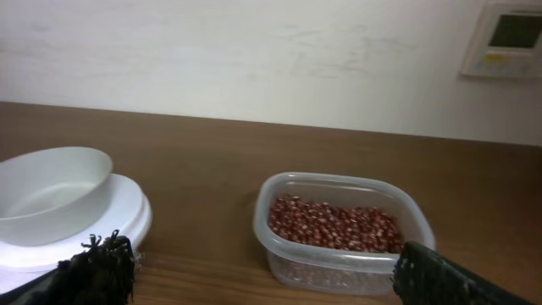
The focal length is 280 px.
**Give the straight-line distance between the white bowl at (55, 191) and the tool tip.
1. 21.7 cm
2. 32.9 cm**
2

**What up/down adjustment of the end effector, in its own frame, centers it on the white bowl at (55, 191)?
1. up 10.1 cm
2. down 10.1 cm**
2

